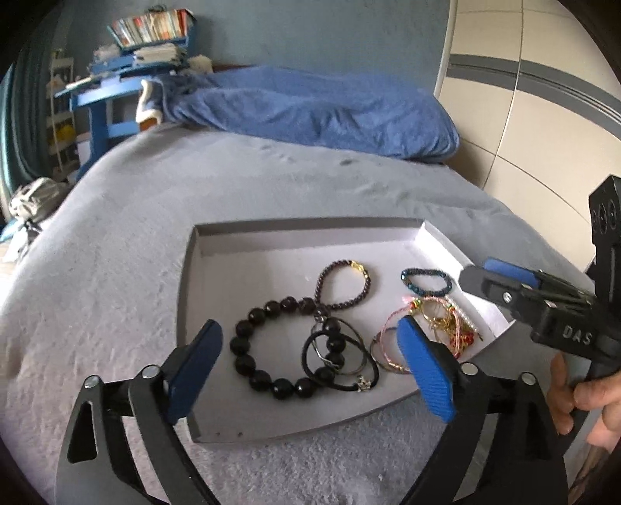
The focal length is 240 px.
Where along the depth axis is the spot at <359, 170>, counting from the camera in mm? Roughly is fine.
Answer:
Somewhere near 567mm.
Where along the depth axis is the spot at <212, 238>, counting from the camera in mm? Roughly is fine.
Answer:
Somewhere near 221mm.
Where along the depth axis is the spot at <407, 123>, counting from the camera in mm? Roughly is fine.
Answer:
Somewhere near 834mm.
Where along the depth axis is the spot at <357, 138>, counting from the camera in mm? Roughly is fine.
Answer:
Somewhere near 848mm.
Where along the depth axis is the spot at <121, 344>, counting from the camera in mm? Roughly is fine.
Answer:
Somewhere near 132mm.
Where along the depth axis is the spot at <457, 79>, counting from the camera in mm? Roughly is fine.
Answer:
Somewhere near 1238mm.
